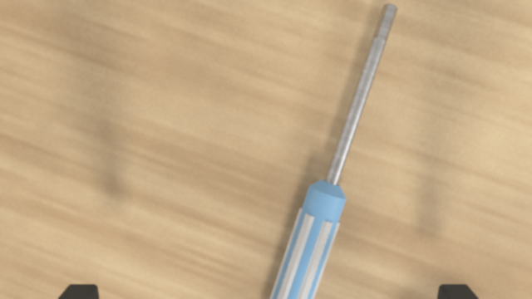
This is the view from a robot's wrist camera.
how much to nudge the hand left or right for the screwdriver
right: 0.6 in

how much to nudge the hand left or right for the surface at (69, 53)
left: 2.5 in

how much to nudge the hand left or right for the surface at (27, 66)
left: 3.0 in

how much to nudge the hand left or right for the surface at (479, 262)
right: 2.5 in

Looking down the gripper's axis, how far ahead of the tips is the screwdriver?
0.5 in

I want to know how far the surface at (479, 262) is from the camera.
4.4 in

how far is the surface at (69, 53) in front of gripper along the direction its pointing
1.4 in

